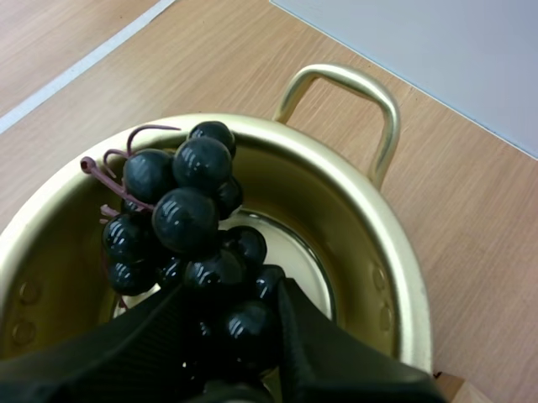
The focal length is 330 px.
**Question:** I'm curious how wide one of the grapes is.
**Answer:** 2.0 centimeters.

